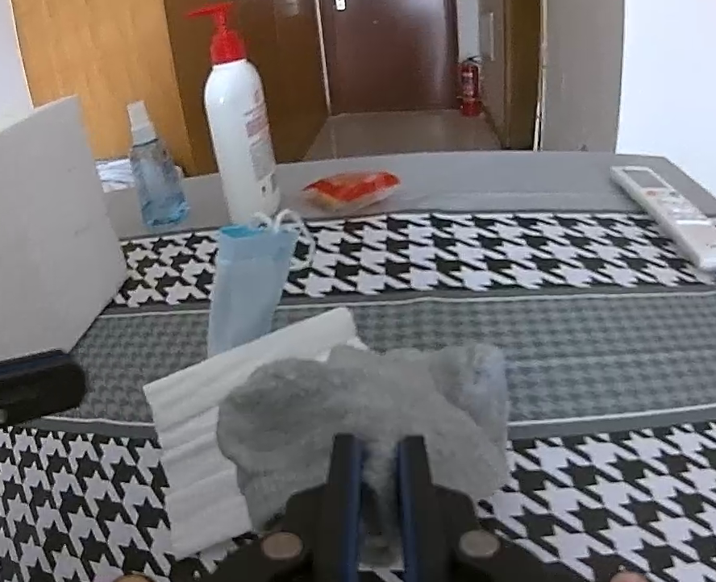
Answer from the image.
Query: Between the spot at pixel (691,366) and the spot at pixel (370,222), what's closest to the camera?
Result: the spot at pixel (691,366)
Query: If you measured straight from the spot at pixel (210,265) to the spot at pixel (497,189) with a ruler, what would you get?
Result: 10.6 in
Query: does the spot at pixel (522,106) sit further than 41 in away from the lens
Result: yes
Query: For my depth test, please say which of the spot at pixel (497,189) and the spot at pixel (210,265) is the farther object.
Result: the spot at pixel (497,189)
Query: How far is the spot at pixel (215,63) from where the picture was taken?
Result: 14.5 in
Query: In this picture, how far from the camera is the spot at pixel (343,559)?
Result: 2.9 in
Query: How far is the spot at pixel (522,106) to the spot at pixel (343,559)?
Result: 112.5 in
